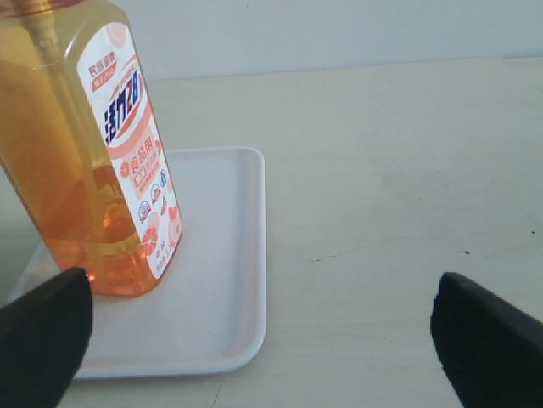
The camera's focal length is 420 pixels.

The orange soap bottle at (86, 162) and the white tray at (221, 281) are 144 mm apart.
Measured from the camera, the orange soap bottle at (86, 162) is 257 mm away.
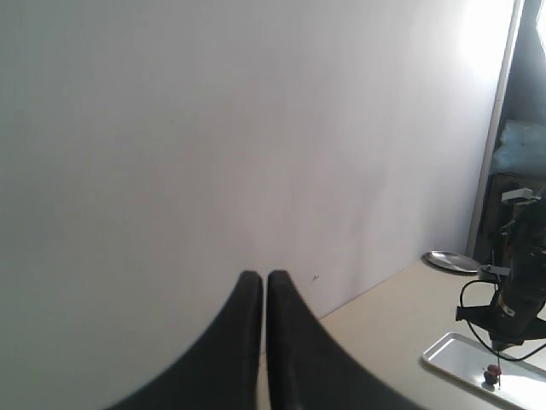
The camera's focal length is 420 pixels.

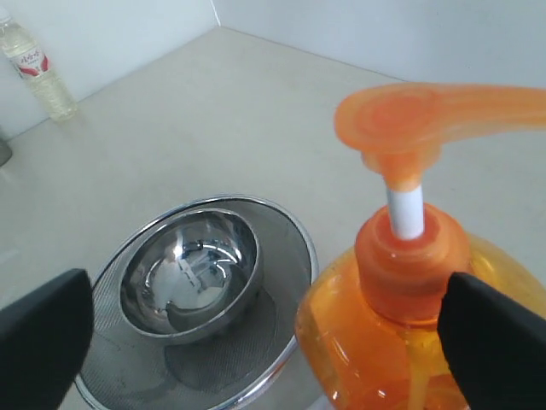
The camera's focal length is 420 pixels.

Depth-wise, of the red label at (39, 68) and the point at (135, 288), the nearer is the point at (135, 288).
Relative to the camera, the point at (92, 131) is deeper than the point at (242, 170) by 218 mm.
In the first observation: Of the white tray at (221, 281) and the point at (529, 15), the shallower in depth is the white tray at (221, 281).
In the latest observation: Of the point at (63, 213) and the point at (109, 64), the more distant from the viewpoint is the point at (109, 64).
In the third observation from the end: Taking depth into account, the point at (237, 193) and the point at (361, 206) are 127 mm apart.
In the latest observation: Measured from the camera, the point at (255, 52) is 939 mm away.
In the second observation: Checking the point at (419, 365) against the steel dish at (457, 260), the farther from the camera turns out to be the steel dish at (457, 260).
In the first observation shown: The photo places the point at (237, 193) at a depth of 434 mm.
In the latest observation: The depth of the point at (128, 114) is 855 mm.
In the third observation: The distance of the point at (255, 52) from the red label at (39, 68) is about 433 mm.
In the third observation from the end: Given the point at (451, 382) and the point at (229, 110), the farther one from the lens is the point at (229, 110).
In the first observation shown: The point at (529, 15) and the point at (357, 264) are 531 mm apart.
